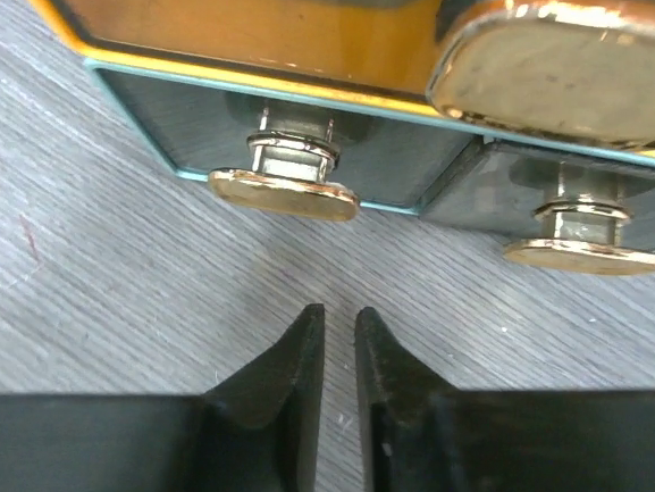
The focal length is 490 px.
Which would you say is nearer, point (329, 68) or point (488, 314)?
point (329, 68)

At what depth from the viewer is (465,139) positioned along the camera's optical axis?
0.343ft

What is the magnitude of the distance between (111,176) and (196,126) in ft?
0.215

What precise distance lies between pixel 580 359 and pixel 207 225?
0.137 metres

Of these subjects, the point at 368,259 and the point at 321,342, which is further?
the point at 368,259

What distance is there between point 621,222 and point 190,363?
13.3 centimetres

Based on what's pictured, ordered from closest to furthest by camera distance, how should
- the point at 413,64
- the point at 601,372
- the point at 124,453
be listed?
the point at 124,453 < the point at 413,64 < the point at 601,372

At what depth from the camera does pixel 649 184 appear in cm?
10.6

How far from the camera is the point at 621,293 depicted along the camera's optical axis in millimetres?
170

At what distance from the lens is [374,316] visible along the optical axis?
0.131 metres

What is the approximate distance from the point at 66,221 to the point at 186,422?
0.500ft

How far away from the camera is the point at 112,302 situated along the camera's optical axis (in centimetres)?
16.2

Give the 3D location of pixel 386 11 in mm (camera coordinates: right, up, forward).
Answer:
(9, 34, 72)

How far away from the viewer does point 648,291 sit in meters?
0.171

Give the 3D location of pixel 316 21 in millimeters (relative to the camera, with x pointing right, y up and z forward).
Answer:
(-2, 35, 76)

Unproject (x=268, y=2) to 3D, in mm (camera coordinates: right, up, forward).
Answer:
(-9, 36, 75)

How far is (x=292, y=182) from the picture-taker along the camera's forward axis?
0.114m

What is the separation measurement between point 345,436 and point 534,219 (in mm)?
90

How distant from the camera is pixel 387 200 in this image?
156 mm

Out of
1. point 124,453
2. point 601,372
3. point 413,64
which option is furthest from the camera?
point 601,372

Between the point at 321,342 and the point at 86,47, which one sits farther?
the point at 321,342

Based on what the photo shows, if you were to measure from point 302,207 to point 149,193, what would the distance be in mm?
71

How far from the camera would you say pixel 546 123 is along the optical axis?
2.61 inches
